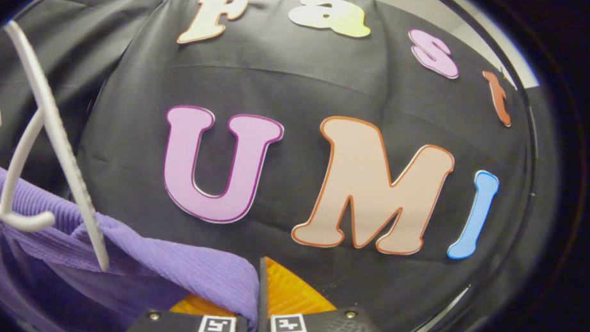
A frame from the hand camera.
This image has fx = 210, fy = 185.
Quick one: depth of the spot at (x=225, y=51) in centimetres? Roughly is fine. ~45 cm
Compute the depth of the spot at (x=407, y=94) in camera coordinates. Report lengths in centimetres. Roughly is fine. ~43 cm
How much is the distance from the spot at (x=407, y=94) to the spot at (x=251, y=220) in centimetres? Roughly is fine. ~51 cm
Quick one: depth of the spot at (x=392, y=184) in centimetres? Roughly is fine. ~40 cm
